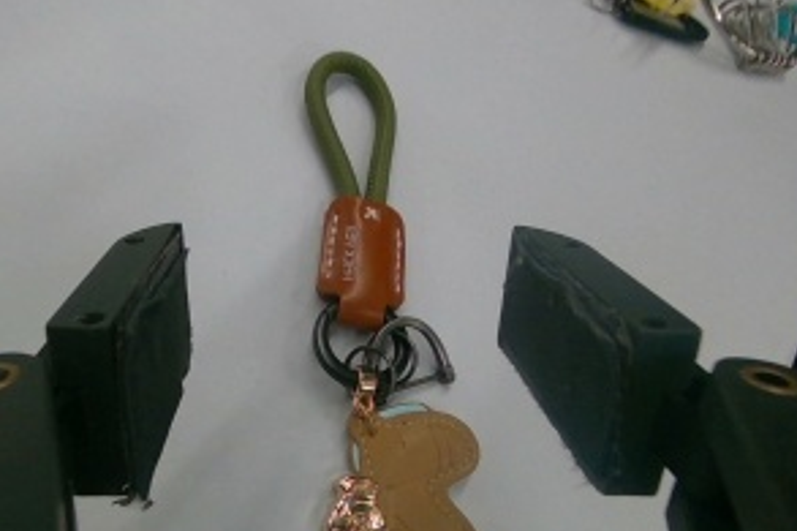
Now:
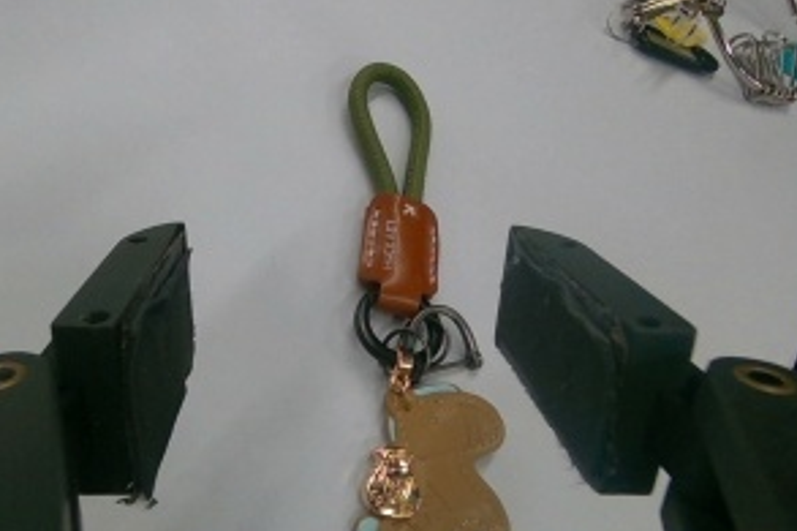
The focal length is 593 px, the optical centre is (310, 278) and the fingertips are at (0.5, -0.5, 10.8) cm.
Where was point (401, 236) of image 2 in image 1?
[362, 243]
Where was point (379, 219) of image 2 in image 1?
[338, 225]
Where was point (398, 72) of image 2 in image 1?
[359, 61]
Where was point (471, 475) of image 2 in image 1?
[444, 503]
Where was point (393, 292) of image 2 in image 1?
[353, 306]
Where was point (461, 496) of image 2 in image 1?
[432, 528]
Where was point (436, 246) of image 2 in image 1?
[402, 251]
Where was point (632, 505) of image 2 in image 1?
[631, 512]
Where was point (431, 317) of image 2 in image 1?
[397, 330]
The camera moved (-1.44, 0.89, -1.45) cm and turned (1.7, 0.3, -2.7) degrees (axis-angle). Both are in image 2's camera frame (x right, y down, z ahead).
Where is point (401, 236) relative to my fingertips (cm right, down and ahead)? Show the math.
Same point in image 1: (362, 243)
Lens distortion: small
Corrected for the turn = (362, 243) rotated by (-1.7, -0.3, 2.7) degrees = (360, 263)
Disparity in x = 360 - 401 = -41 px
Pixels from centre = 360 - 310 = 50 px
Depth = (focal length * move right - pixels from centre * move ahead) / disparity = (593 * (-1.44) - 50 * (-1.45)) / (-41) = (-853.92 - (-72.5)) / (-41) = -781.42 / (-41) = 19.1 cm
Right of the camera = (x - centre x) * depth / focal length = (401 - 310) * 19.1 / 593 = 2.9 cm
Down from the camera = (y - centre y) * depth / focal length = (236 - 278) * 19.1 / 593 = -1.4 cm
From the fingertips = (right, down, depth) - fingertips = (2.9, -1.4, 19.1) - (0.5, -0.5, 10.8) = (2.4, -0.9, 8.3) cm
Is that point where the fingertips would close? no
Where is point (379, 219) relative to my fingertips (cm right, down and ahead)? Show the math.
Same point in image 1: (338, 225)
Lens distortion: small
Corrected for the turn = (338, 225) rotated by (-1.7, -0.3, 2.7) degrees = (337, 244)
Disparity in x = 337 - 379 = -42 px
Pixels from centre = 337 - 310 = 27 px
Depth = (focal length * move right - pixels from centre * move ahead) / disparity = (593 * (-1.44) - 27 * (-1.45)) / (-42) = (-853.92 - (-39.15)) / (-42) = -814.77 / (-42) = 19.4 cm
Right of the camera = (x - centre x) * depth / focal length = (379 - 310) * 19.4 / 593 = 2.3 cm
Down from the camera = (y - centre y) * depth / focal length = (219 - 278) * 19.4 / 593 = -1.9 cm
From the fingertips = (right, down, depth) - fingertips = (2.3, -1.9, 19.4) - (0.5, -0.5, 10.8) = (1.8, -1.4, 8.6) cm
Is that point where the fingertips would close? no
